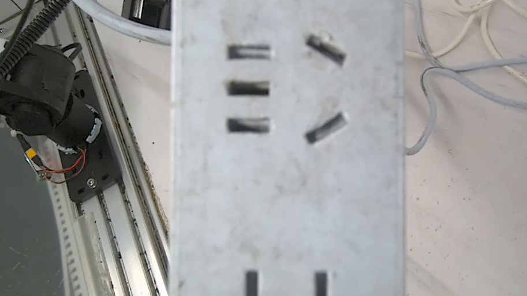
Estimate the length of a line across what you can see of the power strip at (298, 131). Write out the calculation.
Physical size ≈ 4.3 cm
Edges: (172, 131), (403, 131)
Size in pixels = 403 − 172 = 231 px
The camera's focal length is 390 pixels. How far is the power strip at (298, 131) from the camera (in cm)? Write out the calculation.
Distance = focal length × physical size ÷ size in pixels = 390 × 4.3 ÷ 231 = 7.3 cm
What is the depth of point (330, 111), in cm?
7.2
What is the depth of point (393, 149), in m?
0.073
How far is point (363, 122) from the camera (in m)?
0.072
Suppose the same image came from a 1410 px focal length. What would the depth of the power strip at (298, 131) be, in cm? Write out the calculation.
Distance = focal length × physical size ÷ size in pixels = 1410 × 4.3 ÷ 231 = 26.2 cm
